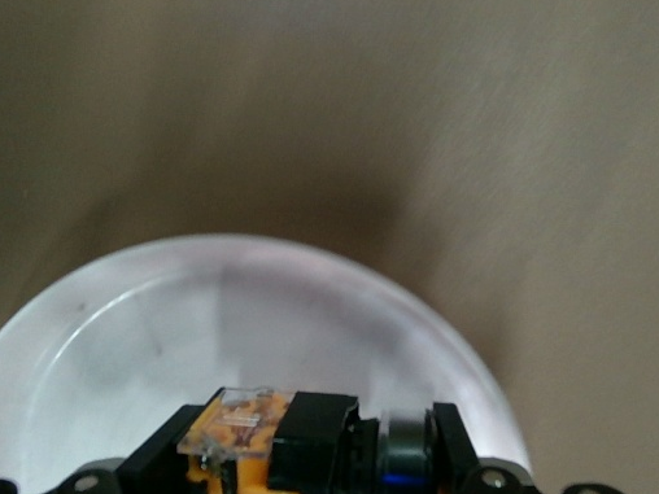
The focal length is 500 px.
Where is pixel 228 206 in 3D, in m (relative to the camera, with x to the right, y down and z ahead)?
(-0.031, -0.012, 0.155)

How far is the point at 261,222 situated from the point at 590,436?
12.8 centimetres

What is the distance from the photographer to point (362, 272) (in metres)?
0.148

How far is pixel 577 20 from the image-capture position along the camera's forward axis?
13.8 cm

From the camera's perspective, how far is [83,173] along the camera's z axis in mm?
156

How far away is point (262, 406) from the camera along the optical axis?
14.1 centimetres

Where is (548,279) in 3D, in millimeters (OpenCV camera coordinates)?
(68, 10, 152)

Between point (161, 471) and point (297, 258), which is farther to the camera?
point (297, 258)

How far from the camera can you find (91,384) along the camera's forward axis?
16.5cm

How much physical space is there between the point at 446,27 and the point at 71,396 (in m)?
0.163

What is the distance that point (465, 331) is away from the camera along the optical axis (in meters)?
0.157

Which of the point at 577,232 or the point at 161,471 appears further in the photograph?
the point at 577,232

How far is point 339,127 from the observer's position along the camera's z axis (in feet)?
0.486

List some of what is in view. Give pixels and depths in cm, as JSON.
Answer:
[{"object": "orange switch", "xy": [287, 468], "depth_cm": 12.2}]

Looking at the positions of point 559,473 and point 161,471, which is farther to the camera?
point 559,473

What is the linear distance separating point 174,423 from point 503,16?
0.147 metres

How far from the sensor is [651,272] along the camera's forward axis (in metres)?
0.149

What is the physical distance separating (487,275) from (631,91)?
0.223 ft
